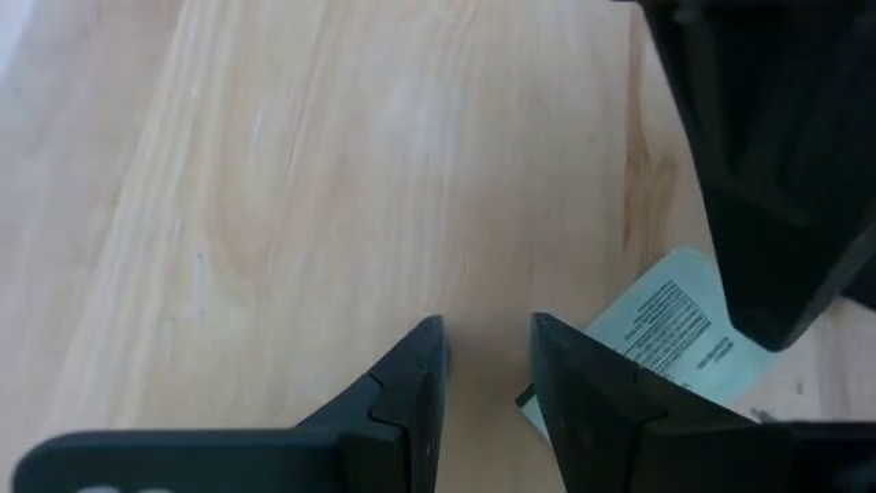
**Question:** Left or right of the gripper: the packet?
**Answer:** right

